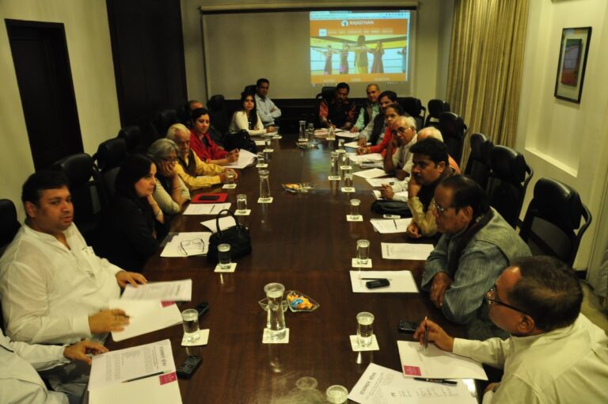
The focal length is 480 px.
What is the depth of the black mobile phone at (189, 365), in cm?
163.7
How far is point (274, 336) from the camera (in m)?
1.79
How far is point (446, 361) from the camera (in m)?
1.65
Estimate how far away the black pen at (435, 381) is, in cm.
158.1
